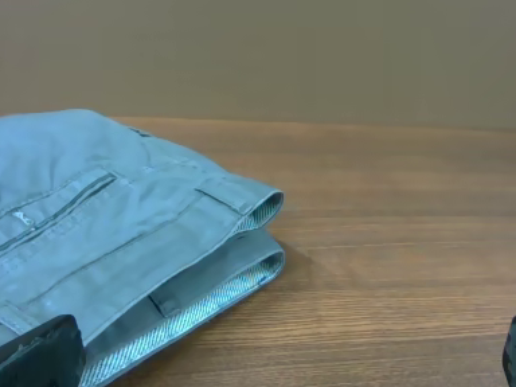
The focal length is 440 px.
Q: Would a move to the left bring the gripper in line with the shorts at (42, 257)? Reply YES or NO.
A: YES
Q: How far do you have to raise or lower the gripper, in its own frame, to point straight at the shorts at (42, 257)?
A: Move the gripper 8.5 centimeters down.
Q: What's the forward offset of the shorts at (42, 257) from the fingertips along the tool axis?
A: The shorts at (42, 257) is 14.8 centimeters ahead.
